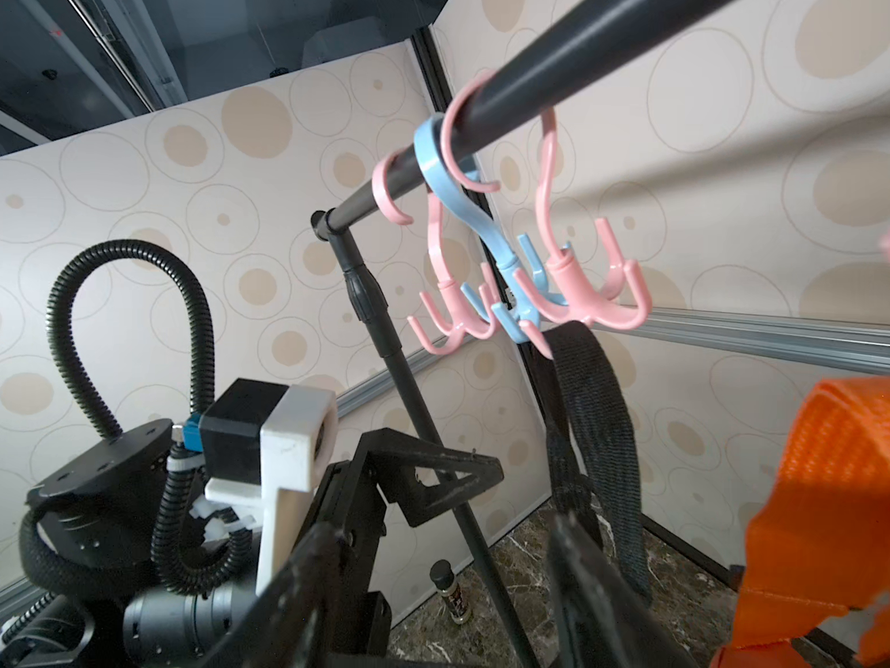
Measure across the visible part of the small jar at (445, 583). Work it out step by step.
True size ≈ 11.8 cm
Opposite edges: (436, 562), (464, 623)
Size in pixels = √((464 - 436)² + (623 - 562)²) = 67 px
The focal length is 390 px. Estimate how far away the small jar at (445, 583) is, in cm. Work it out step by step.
Depth = focal length × true size / size in pixels = 390 × 11.8 / 67 = 68.7 cm
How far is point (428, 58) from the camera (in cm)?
70.7
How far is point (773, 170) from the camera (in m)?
0.352
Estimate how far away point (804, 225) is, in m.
0.351
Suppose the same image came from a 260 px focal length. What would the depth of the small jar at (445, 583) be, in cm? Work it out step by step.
Depth = focal length × true size / size in pixels = 260 × 11.8 / 67 = 45.8 cm
